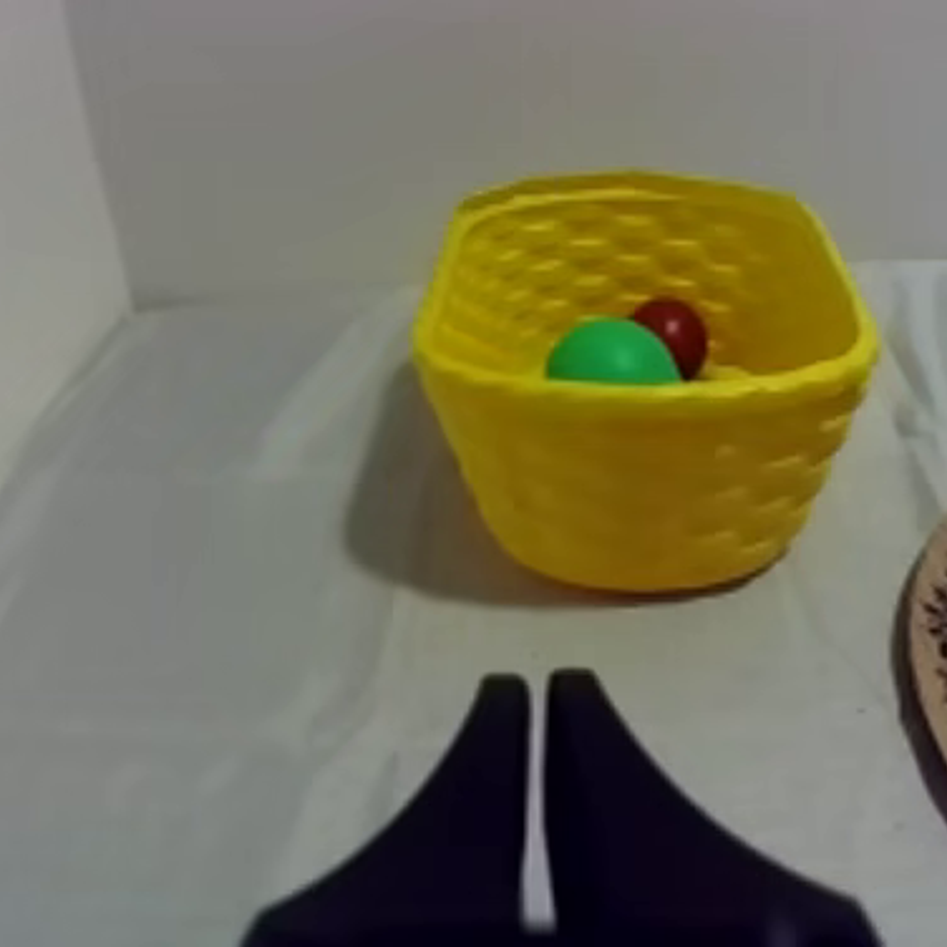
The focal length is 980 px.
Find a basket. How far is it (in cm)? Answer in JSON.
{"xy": [651, 482], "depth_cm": 35.9}
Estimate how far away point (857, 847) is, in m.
0.293
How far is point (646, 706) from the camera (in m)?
0.357
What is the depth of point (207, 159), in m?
0.659
